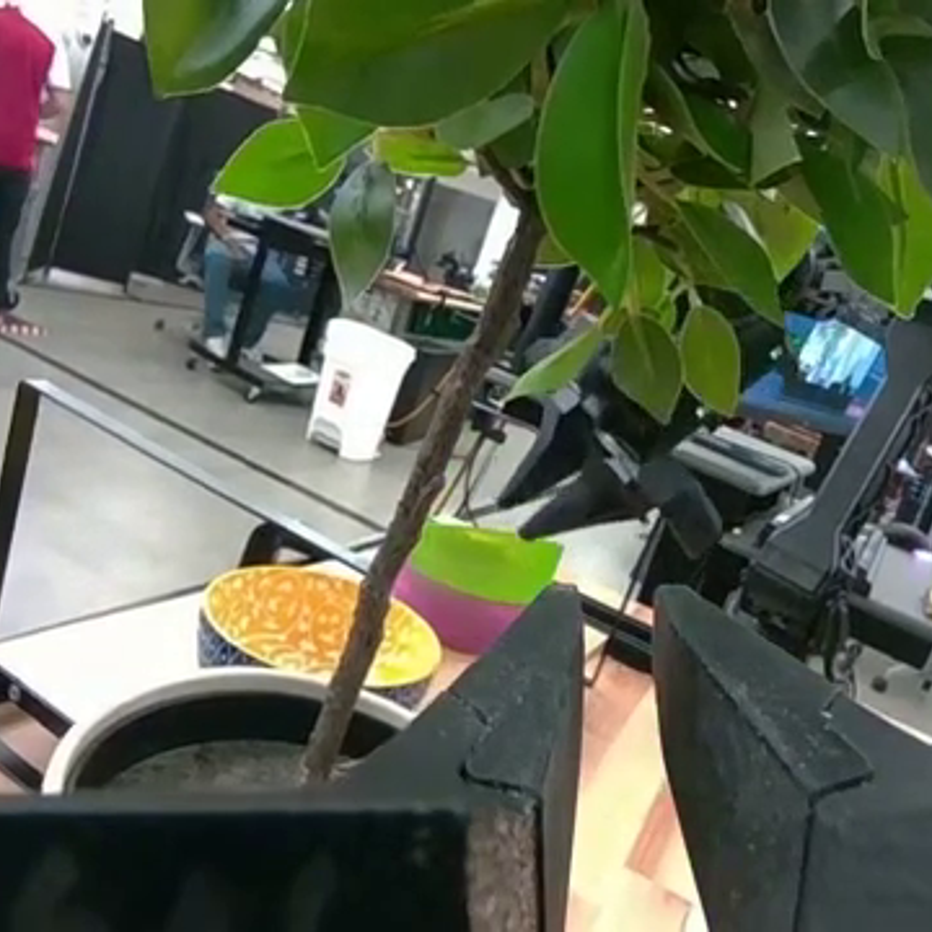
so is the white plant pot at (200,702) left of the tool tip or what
Yes

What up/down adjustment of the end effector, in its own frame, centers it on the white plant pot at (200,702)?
Down: 11.3 cm

